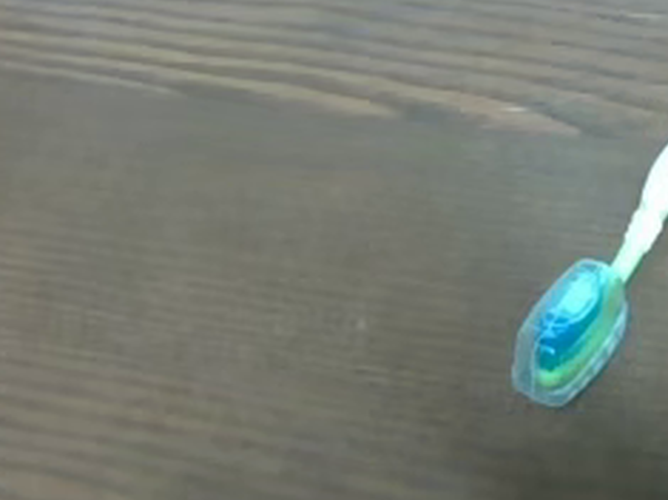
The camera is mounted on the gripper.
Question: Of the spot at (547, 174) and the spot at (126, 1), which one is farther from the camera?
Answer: the spot at (126, 1)

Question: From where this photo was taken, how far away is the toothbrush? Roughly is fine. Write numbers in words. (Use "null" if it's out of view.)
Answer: twenty-seven centimetres

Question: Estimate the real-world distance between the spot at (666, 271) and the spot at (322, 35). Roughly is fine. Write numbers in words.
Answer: sixteen centimetres

